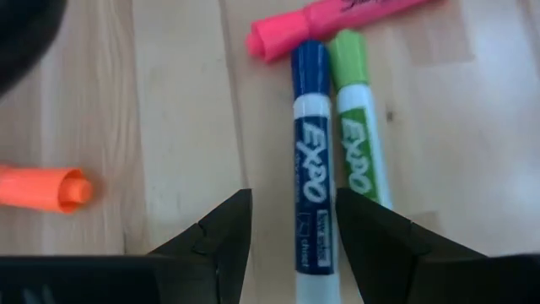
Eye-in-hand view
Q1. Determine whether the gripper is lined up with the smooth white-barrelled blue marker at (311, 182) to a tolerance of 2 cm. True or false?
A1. True

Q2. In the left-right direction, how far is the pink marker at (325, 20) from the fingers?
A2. 1.5 cm right

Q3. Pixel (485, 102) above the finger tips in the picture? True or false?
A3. True

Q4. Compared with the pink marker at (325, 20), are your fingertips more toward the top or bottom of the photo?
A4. Bottom

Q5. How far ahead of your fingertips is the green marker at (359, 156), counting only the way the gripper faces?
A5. 1.1 cm

